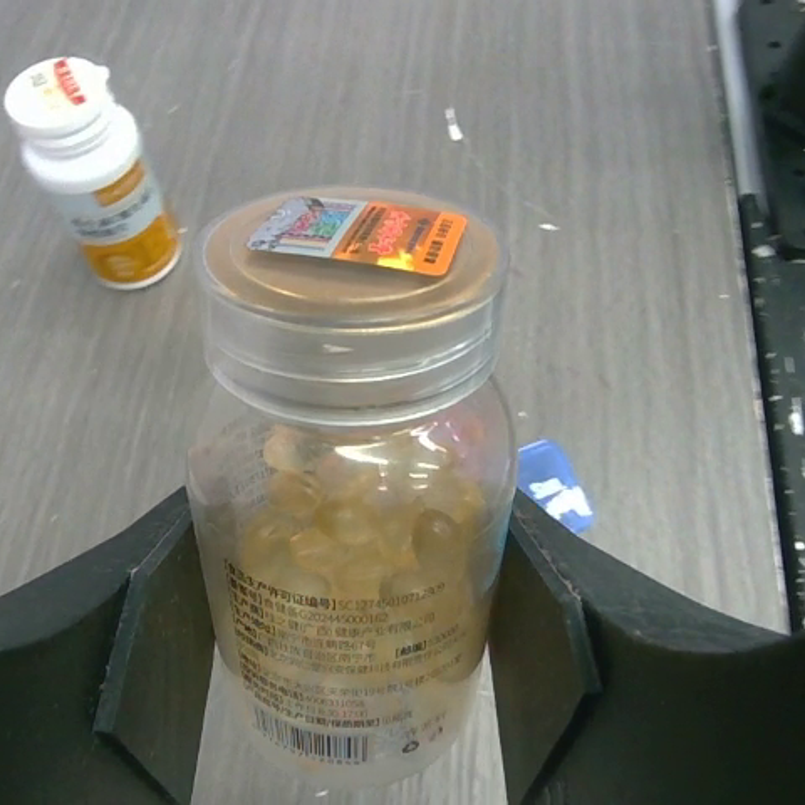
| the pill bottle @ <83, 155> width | 4.4 cm. |
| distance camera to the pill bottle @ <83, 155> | 29.8 cm. |
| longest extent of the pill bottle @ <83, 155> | 11.0 cm. |
